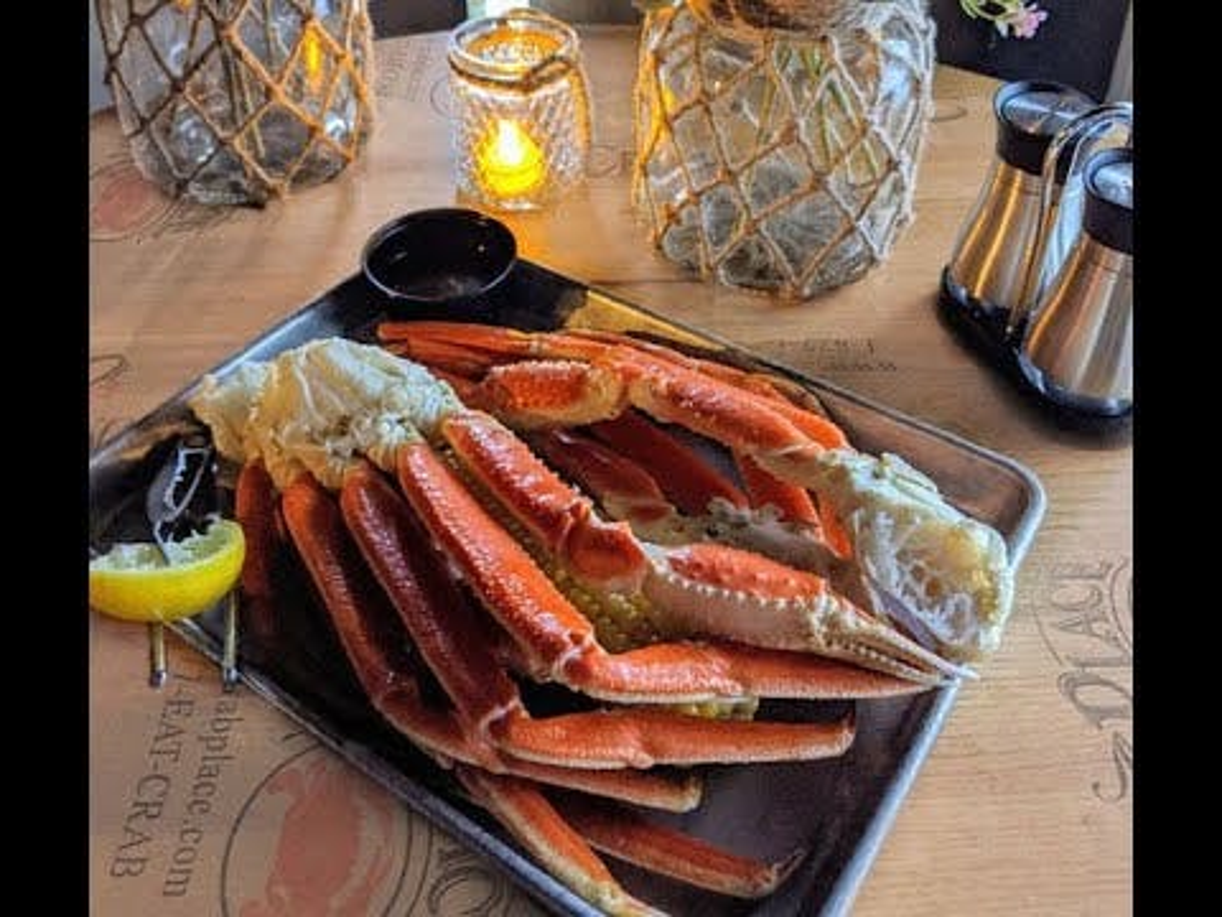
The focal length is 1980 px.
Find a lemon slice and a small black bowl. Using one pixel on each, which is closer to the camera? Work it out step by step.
Lemon slice: pixel (169, 582), depth ≈ 74.0 cm
Small black bowl: pixel (439, 255), depth ≈ 91.9 cm
Compare the depths: 74.0 < 91.9
Closer to the camera: lemon slice
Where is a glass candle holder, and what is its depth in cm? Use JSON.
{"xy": [518, 110], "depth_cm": 96.0}
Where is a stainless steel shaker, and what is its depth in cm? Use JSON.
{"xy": [1090, 301], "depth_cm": 82.4}
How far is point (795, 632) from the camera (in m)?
0.706
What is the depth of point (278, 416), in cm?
80.4
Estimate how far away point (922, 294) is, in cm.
94.2
